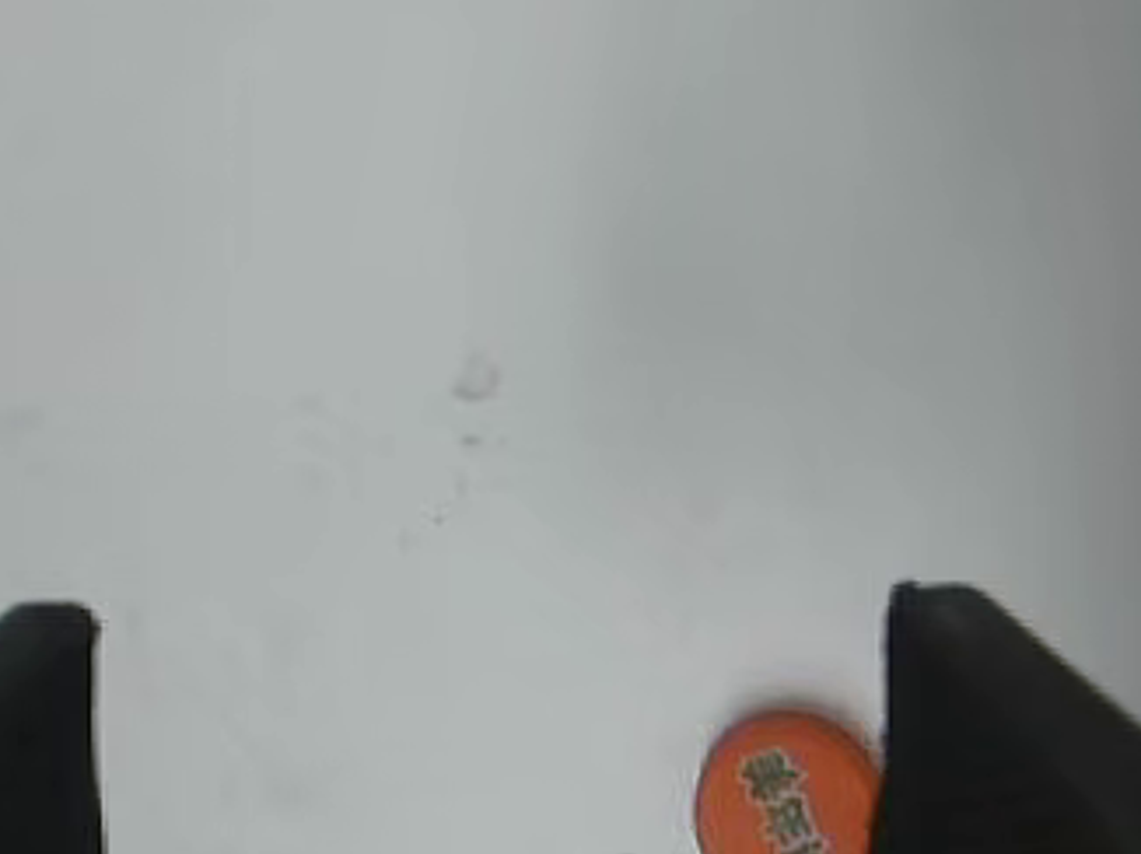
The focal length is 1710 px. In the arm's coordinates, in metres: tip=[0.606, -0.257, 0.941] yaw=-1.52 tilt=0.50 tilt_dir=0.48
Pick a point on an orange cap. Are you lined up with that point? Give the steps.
Orange cap: at (792, 782)
Spot straight below the gripper: (695, 554)
Error right in the picture ≈ 0.015 m
Error up in the picture ≈ -0.034 m
Picture right, in the arm's axes = (cos(yaw), sin(yaw)) = (cos(-1.52), sin(-1.52)) = (0.051, -0.999)
Picture up, in the arm's axes = (-sin(yaw), cos(yaw)) = (0.999, 0.051)
Move = error right · picture right + error up · picture up = 0.015 · (0.051, -0.999) + (-0.034) · (0.999, 0.051) = (-0.033, -0.017) m
Goal = tip + move = (0.606, -0.257) + (-0.033, -0.017) = (0.573, -0.274) m
Distance to move = √((-0.033)² + (-0.017)²) = 0.037 m
Lined up (within 0.02 m)? 0.037 ≥ 0.02, so no
